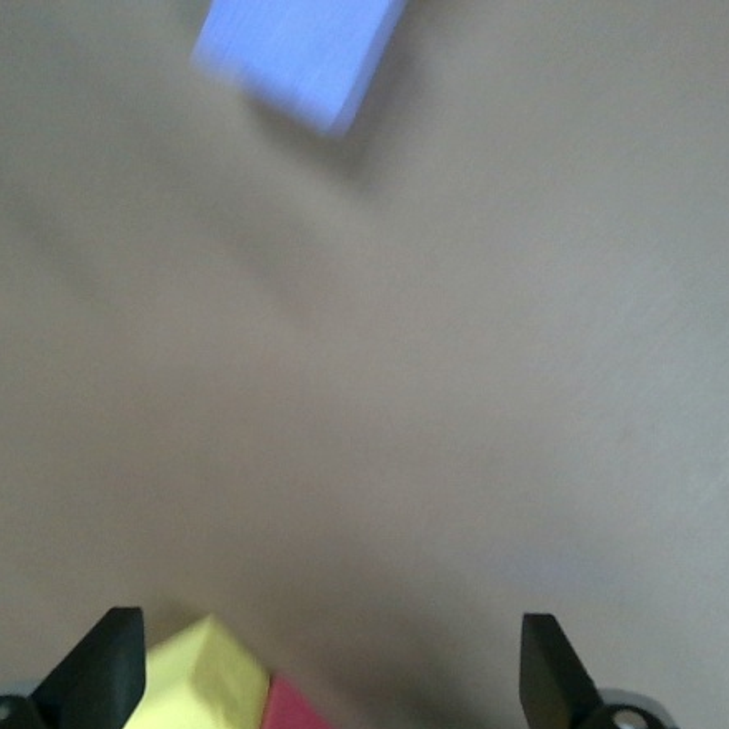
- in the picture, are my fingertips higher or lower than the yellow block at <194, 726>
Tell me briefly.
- In the picture, the fingertips appear higher than the yellow block at <194, 726>.
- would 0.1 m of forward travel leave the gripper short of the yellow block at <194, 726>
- yes
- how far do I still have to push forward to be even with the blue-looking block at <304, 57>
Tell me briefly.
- Roughly 0.088 m.
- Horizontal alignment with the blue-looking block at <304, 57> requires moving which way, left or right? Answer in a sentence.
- I'd say left.
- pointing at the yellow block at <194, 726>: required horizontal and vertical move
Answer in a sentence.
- Move 0.088 m left and 0.129 m down to align with the yellow block at <194, 726>.
